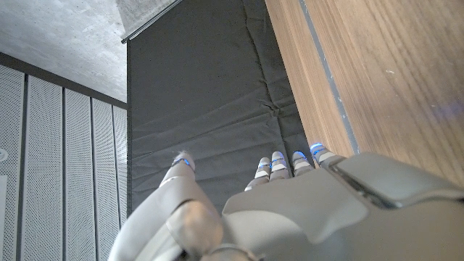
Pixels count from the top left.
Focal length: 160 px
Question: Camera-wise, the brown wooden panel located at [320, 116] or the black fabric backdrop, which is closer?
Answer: The brown wooden panel

